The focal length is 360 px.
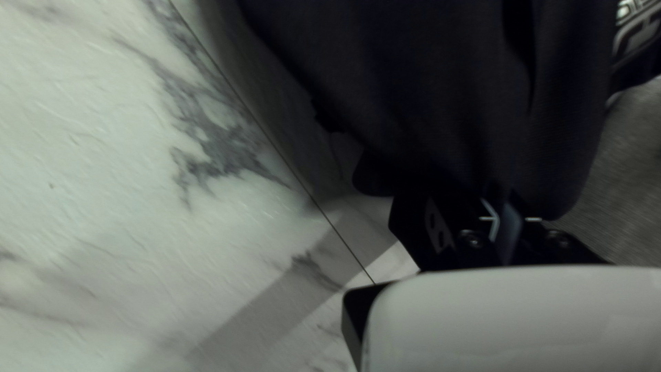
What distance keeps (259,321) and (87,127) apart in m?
0.146

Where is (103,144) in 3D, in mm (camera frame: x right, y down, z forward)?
(-94, -19, 157)

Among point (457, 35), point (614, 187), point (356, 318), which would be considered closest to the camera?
point (356, 318)

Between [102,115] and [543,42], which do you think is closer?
[543,42]

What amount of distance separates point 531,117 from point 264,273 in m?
0.159

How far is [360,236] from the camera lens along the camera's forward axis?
23.8cm

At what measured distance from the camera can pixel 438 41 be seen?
121mm

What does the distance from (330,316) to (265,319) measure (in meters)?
0.048

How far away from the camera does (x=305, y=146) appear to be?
197mm

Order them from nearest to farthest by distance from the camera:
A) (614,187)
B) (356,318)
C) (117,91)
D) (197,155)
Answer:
(356,318) → (117,91) → (197,155) → (614,187)

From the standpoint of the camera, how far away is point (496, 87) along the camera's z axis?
12.7 cm

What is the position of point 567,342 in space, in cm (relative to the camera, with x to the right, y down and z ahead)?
(4.4, 2.7, 6.4)

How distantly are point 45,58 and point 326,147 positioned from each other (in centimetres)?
12.9

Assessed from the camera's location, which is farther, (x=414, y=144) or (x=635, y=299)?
(x=414, y=144)

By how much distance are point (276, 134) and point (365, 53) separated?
75 millimetres

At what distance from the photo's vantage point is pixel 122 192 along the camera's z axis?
16.7 cm

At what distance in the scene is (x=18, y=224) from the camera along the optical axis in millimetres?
155

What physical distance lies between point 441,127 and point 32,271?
0.612ft

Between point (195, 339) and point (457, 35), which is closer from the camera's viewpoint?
point (457, 35)

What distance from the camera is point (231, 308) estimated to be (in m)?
0.217

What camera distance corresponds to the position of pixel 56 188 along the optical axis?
0.512 ft

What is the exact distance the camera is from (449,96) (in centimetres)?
12.6

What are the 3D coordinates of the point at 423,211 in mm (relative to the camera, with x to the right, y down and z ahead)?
(44, 10, 154)
